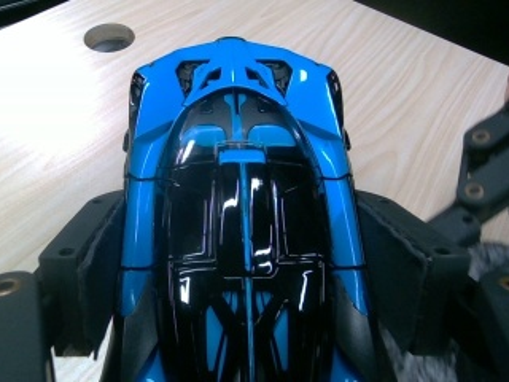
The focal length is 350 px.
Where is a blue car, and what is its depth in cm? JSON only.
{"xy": [242, 304], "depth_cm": 7.5}
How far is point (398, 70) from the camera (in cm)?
33.1
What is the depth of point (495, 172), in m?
0.115
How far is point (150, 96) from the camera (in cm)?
9.5
